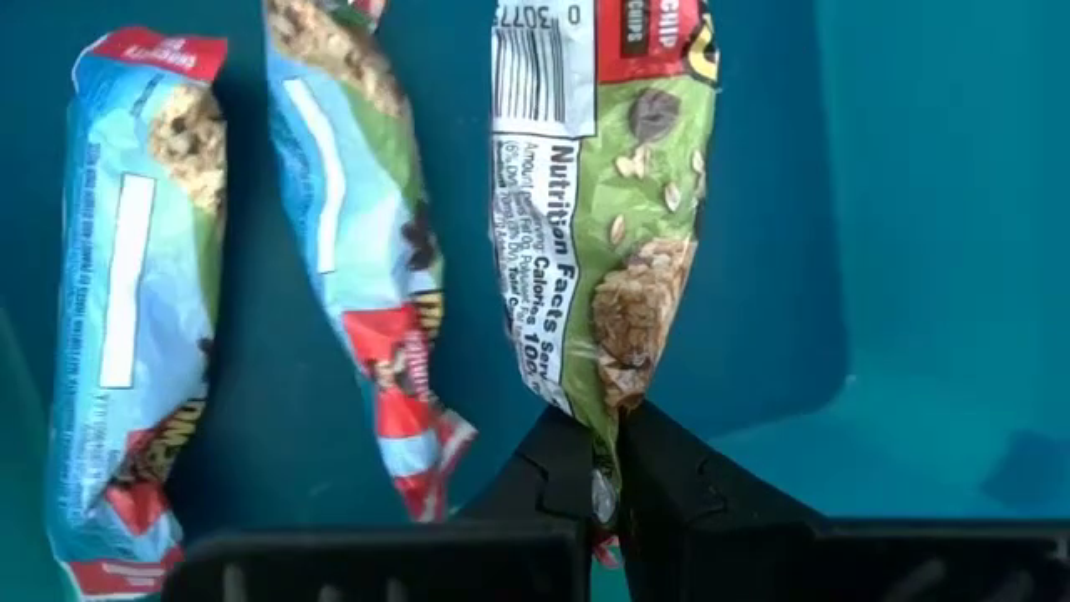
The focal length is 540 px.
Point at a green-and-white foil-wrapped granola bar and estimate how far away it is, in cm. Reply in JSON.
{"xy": [611, 218], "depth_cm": 7.8}
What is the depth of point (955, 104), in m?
0.127
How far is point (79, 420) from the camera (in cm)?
11.2
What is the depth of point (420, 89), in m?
0.142
